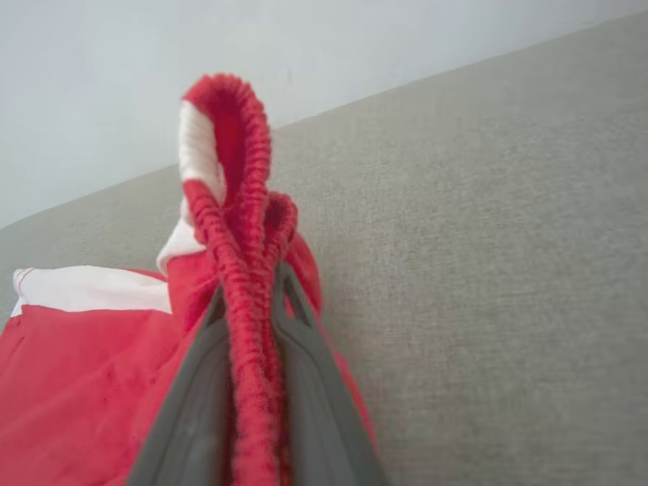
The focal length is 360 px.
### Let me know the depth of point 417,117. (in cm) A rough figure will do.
28 cm

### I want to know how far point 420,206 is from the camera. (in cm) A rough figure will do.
20 cm

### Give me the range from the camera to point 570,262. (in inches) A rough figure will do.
6 in

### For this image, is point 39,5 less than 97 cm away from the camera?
Yes

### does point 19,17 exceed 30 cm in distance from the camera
Yes

